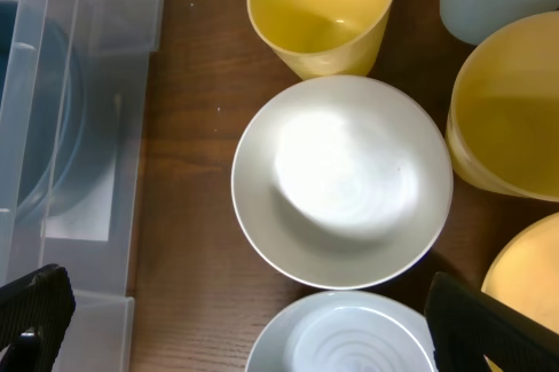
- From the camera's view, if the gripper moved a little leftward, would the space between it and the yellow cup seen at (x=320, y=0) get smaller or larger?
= larger
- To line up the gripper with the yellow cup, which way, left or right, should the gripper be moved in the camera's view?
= right
